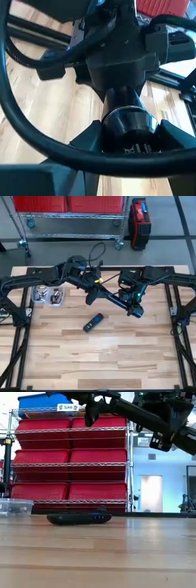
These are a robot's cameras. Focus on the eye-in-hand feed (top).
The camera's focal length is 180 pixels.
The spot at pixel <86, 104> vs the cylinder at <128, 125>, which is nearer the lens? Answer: The cylinder at <128, 125>
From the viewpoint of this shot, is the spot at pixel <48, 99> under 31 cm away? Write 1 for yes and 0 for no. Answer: 0
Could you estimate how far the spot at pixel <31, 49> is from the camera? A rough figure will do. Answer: 50 cm
